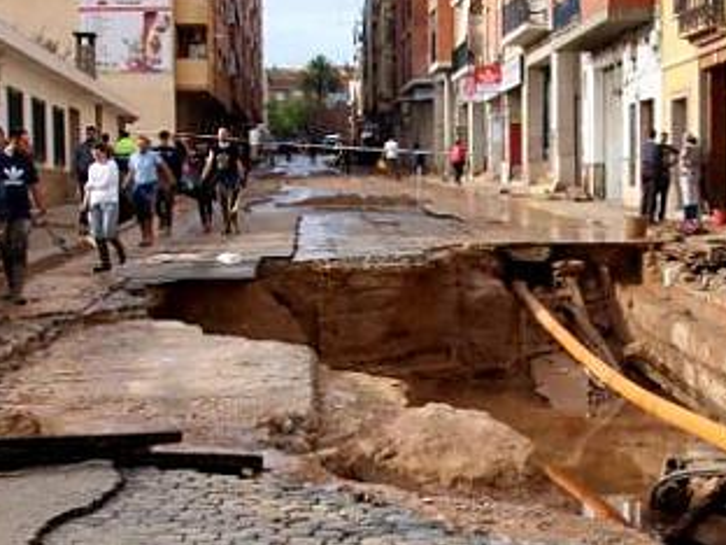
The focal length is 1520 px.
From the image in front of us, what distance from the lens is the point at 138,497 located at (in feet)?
20.3

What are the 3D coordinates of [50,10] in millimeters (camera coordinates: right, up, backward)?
(-9734, 8166, -48581)

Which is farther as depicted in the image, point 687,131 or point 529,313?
point 687,131

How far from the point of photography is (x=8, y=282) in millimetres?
14234

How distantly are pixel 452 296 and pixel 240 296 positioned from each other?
116 inches

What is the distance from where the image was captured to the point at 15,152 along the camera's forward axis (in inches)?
540

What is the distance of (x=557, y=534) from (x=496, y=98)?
143 feet

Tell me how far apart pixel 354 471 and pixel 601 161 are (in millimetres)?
25936

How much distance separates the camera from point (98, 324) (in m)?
12.9

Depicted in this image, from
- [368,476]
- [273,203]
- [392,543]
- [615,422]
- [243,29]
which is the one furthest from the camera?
[243,29]

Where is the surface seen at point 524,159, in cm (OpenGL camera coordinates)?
(452, 315, -4224)

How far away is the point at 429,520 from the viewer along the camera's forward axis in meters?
5.91

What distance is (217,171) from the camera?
78.3 feet

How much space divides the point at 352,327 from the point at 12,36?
12.0 m

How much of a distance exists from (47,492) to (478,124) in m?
49.3

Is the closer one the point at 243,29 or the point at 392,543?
the point at 392,543

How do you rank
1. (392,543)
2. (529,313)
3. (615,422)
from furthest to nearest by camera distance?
(529,313) → (615,422) → (392,543)

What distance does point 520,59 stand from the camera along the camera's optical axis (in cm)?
4284

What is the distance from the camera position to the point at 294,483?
6665mm

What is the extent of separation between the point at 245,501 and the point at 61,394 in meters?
3.36

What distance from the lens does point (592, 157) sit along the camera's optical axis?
1326 inches

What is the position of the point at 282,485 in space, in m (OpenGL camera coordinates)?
(-0.35, -0.92, -6.58)

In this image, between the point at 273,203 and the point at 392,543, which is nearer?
the point at 392,543
